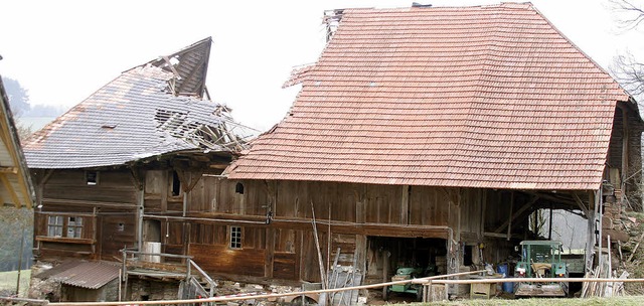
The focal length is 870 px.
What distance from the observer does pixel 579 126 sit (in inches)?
920

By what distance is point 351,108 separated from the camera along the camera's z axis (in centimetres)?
2628

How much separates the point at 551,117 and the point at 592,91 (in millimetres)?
1469

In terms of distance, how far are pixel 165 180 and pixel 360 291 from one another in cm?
733

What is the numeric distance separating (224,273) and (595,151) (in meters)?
11.4

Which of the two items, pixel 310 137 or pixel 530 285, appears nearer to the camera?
pixel 530 285

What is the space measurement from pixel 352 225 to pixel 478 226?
11.9 feet

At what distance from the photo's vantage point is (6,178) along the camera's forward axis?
40.0ft

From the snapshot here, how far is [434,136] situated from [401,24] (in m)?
6.54

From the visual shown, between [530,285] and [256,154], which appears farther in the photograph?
[256,154]

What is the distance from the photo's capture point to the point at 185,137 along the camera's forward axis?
91.4 ft

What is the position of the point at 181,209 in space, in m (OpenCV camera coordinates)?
(-4.41, 1.78, 27.38)

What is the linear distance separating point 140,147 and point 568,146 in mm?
12818

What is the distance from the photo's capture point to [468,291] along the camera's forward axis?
76.2 ft

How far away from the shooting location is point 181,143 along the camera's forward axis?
1065 inches

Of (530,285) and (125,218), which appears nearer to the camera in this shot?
(530,285)

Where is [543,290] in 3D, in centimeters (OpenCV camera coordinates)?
(540, 334, 2122)

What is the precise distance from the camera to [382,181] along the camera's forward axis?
22.9 meters

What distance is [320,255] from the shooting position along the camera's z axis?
25.1m

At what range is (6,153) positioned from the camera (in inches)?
456

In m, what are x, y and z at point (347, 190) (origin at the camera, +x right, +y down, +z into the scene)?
(0.74, 1.08, 25.02)
